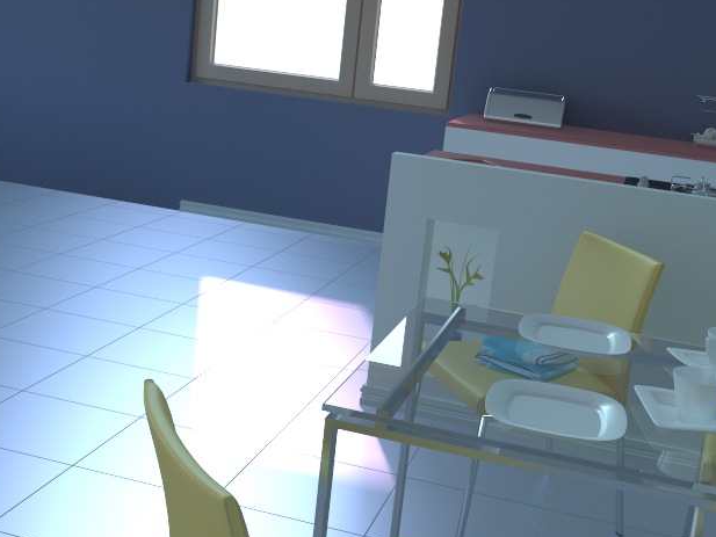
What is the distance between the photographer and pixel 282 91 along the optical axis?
18.0 feet

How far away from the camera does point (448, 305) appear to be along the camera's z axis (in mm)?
2281

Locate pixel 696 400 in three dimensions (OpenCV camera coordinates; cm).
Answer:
(56, 22, 169)

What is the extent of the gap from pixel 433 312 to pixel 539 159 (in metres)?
2.45

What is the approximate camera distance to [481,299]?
3.43 meters

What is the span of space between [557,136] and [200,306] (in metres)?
1.72

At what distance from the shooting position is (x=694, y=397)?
1.69 metres

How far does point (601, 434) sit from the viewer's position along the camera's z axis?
1624 millimetres

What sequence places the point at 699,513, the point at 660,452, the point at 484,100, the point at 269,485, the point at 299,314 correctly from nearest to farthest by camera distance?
the point at 660,452 < the point at 699,513 < the point at 269,485 < the point at 299,314 < the point at 484,100

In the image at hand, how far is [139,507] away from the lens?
8.15 feet

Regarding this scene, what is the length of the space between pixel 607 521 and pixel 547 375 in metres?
0.93

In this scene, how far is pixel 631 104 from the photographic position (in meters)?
4.92

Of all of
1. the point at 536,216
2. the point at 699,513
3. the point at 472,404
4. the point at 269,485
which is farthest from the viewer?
the point at 536,216

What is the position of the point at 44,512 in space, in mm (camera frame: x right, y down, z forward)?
(-722, 561, 2419)

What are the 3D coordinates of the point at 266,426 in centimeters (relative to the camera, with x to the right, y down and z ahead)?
(-27, 46, 302)

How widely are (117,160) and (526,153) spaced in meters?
2.45

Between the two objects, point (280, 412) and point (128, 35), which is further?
point (128, 35)

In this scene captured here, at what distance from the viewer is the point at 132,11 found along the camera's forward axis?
5567mm

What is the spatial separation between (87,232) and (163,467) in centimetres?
393

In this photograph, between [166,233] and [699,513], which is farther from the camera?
[166,233]

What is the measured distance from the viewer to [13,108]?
5910mm

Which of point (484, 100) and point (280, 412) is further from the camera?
point (484, 100)

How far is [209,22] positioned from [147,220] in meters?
1.12
